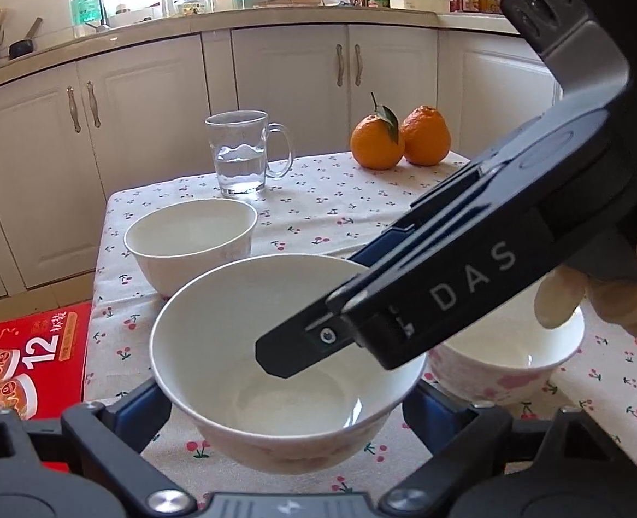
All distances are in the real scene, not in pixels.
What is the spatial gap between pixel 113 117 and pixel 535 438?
4.043 feet

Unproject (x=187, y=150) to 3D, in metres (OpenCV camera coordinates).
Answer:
(-0.396, -0.338, 1.173)

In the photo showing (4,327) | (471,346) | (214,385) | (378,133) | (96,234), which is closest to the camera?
(214,385)

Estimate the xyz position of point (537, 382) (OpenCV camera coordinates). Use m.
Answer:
(0.120, 0.064, 0.190)

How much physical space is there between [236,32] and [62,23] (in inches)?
30.86

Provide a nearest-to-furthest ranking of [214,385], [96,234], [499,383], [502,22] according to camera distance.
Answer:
[214,385] < [499,383] < [502,22] < [96,234]

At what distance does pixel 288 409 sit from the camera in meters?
0.166

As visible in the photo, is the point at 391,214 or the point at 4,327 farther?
the point at 391,214

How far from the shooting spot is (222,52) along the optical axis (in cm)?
107.0

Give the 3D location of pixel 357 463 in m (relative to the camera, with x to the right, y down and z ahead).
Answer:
(0.022, 0.107, 0.195)

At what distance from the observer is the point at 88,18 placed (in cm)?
116.3

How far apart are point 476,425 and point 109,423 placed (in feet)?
0.308

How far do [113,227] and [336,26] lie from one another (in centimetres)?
104.7

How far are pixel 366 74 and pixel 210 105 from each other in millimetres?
534

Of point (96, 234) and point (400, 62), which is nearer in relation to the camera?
point (96, 234)

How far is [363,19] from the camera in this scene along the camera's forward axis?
114.7cm

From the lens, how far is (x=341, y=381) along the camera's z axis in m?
0.177

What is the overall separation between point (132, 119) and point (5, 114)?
0.401 meters

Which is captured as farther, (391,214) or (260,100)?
(260,100)

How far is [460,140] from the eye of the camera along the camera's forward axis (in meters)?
1.389

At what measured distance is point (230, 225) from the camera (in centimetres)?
35.6

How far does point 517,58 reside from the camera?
1.011m

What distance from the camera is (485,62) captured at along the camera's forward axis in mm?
1143
